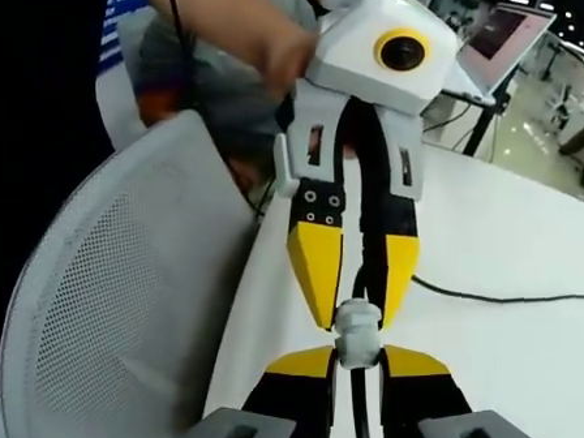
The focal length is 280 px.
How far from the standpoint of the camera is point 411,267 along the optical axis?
5.09 inches

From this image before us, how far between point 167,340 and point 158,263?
0.079 meters

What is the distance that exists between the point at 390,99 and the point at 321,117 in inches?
1.68

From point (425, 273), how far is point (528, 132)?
3.905 metres

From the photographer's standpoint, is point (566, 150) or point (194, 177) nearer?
point (194, 177)

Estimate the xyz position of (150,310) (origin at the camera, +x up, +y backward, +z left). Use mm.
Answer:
(-88, -236, 143)

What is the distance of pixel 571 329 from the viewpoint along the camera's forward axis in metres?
0.241

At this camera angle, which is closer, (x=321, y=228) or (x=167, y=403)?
(x=321, y=228)

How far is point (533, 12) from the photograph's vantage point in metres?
0.260

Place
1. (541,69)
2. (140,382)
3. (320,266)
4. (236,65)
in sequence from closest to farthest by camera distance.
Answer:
1. (320,266)
2. (140,382)
3. (236,65)
4. (541,69)

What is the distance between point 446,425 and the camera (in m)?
0.044

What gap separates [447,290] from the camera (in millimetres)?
308

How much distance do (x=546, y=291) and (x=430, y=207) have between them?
257 millimetres

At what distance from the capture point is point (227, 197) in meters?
0.338

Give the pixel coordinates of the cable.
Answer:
(359, 425)

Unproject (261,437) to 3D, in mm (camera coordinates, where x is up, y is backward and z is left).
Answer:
(-48, -47, 10)

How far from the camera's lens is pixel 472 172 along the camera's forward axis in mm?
480

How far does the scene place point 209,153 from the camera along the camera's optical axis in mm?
305
